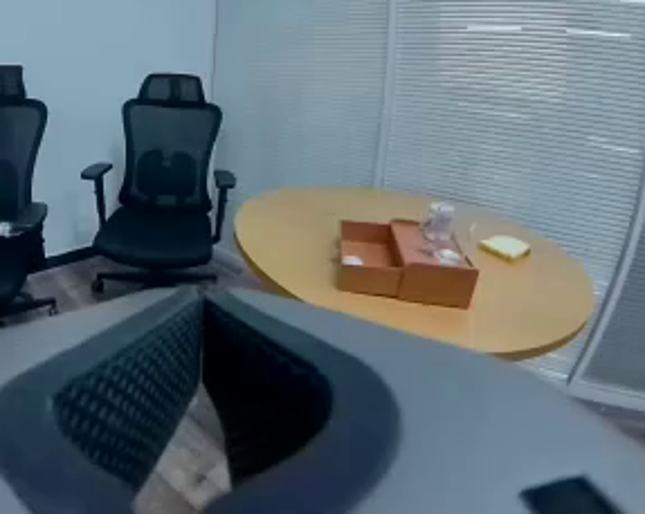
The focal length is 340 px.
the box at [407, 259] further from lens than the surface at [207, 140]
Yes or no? no
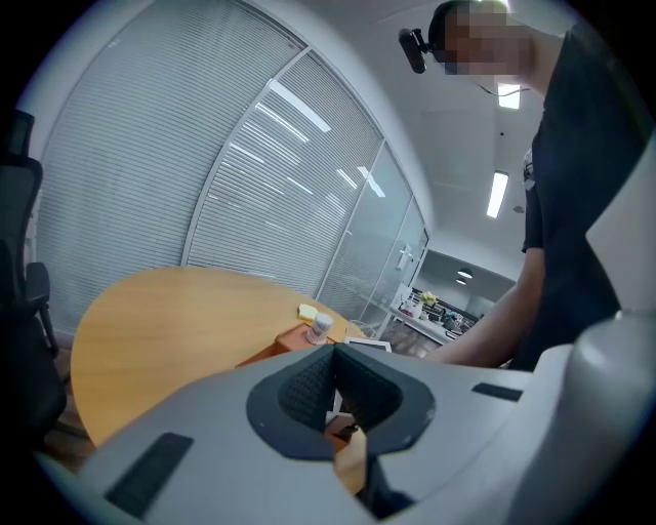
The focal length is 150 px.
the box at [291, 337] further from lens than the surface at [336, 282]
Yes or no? no
